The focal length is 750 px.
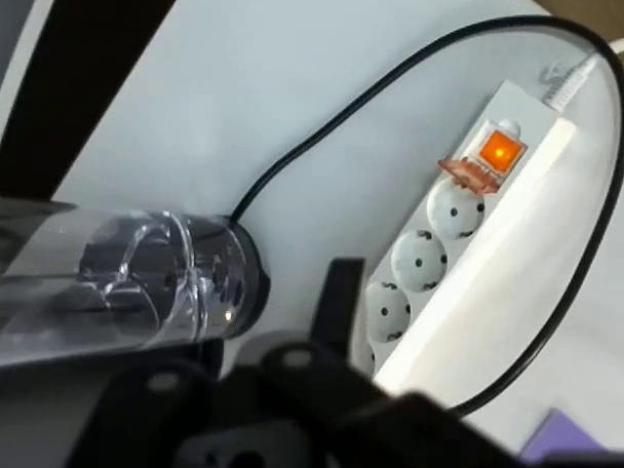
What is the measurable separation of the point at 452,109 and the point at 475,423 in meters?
0.215

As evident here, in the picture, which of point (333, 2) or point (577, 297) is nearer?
point (577, 297)

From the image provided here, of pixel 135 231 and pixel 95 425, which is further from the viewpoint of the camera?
pixel 135 231

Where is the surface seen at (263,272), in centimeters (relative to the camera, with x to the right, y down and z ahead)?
(-3.6, 2.9, 59.8)

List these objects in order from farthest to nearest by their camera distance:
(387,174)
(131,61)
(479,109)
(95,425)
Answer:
(131,61) → (387,174) → (479,109) → (95,425)

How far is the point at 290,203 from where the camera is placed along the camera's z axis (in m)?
0.594

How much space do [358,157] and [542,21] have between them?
16.7 cm

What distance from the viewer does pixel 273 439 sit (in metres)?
0.115

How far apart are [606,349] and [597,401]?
0.033 metres

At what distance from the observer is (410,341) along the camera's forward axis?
1.634ft

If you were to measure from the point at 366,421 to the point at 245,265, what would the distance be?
0.490 metres

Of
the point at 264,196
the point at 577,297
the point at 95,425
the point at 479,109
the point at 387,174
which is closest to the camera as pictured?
the point at 95,425

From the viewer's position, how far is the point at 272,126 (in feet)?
1.995

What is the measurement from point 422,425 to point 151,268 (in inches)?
16.89

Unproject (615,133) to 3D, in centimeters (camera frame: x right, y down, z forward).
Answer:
(18.8, -6.2, 44.6)

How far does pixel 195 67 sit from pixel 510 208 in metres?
0.320

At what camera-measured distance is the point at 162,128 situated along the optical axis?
676 millimetres

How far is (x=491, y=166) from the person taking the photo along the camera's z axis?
1.497 ft

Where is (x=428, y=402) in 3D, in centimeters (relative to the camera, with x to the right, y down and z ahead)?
(1.5, 2.2, 9.7)

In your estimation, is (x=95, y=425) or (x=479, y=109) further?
(x=479, y=109)

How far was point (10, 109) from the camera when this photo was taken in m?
1.143

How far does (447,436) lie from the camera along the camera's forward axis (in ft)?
0.295

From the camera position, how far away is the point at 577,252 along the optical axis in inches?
18.01
